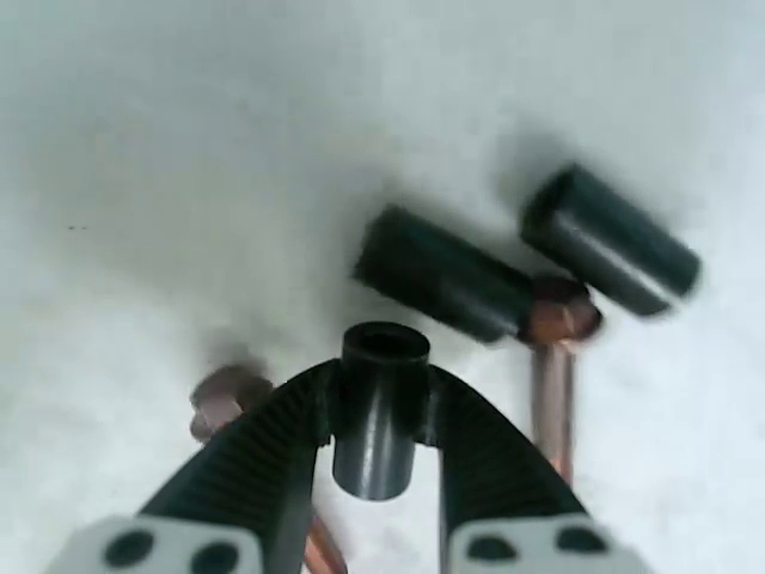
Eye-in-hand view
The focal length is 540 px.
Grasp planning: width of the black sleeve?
24 mm.
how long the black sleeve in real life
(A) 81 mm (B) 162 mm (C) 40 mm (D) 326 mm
C
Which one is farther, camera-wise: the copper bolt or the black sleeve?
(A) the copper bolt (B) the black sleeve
A
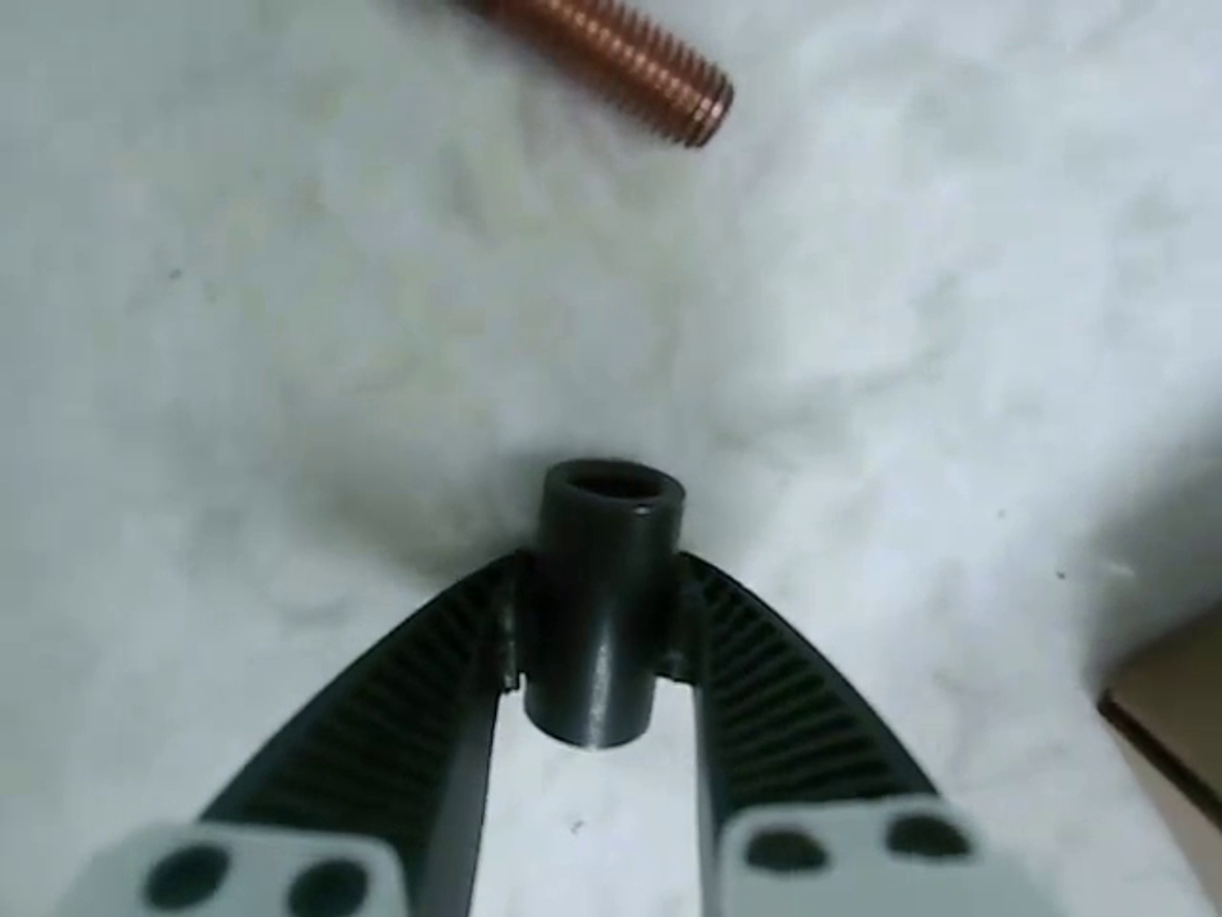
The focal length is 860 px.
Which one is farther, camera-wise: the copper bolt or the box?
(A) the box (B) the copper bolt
A
